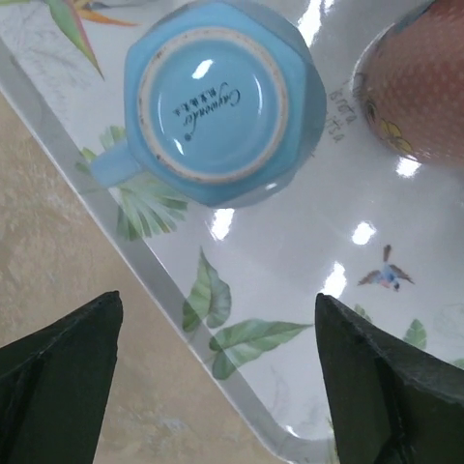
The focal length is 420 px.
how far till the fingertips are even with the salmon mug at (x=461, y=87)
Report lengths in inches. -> 1.9 inches
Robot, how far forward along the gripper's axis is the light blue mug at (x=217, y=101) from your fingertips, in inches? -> 1.4 inches
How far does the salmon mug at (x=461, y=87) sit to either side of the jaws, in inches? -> right: 3.2 inches
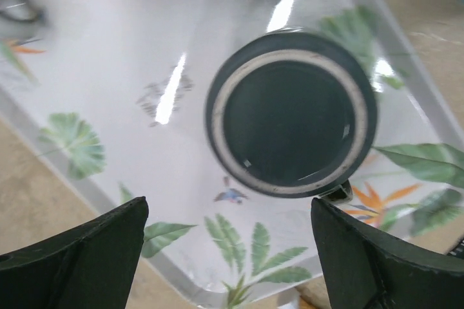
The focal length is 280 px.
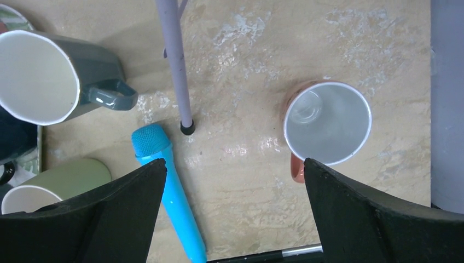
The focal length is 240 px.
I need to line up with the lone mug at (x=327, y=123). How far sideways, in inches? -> right: 4.4 inches
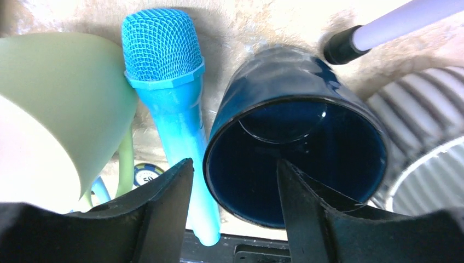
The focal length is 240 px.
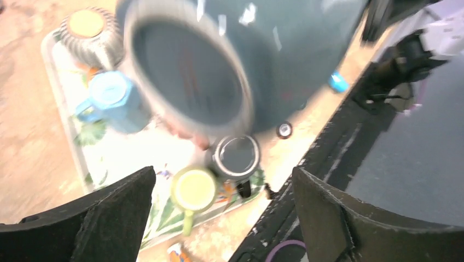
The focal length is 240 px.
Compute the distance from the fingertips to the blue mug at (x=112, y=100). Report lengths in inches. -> 10.4 inches
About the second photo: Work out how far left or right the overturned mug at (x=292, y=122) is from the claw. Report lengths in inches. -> right: 1.3 inches
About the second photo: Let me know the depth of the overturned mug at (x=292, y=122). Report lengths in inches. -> 5.6 inches
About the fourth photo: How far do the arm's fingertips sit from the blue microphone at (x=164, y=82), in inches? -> 2.7 inches
